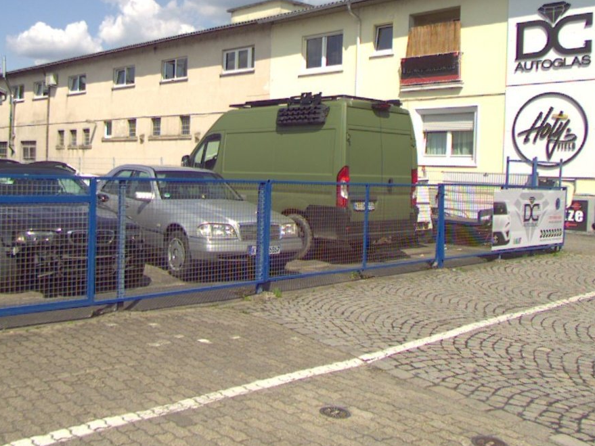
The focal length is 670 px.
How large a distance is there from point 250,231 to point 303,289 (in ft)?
3.22

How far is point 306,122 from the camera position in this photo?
10791 millimetres

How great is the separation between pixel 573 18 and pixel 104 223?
55.4 feet

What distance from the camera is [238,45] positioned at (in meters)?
27.7

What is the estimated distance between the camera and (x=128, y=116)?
3288cm

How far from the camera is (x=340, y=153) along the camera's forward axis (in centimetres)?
1035

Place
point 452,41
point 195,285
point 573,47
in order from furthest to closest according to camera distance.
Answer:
point 452,41, point 573,47, point 195,285

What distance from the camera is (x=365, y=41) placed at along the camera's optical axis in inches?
928

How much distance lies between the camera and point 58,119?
123 ft

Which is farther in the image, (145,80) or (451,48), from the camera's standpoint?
(145,80)

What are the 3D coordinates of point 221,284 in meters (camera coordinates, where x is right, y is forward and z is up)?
(-0.94, 8.11, -0.71)

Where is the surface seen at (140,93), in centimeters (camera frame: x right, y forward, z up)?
(-774, 3222, 616)

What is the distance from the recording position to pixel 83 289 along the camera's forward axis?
7.48m

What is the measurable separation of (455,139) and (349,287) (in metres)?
14.6

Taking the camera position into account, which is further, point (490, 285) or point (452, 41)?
point (452, 41)

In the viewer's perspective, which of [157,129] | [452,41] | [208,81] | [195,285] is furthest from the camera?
[157,129]

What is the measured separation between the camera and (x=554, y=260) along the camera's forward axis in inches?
490

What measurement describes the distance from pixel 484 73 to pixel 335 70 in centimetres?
553

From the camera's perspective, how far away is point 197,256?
805 centimetres

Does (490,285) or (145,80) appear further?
(145,80)

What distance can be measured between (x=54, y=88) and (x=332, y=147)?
31741 mm

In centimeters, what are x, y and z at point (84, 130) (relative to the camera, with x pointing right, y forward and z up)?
(-1184, 3597, 492)

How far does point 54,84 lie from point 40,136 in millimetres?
3377
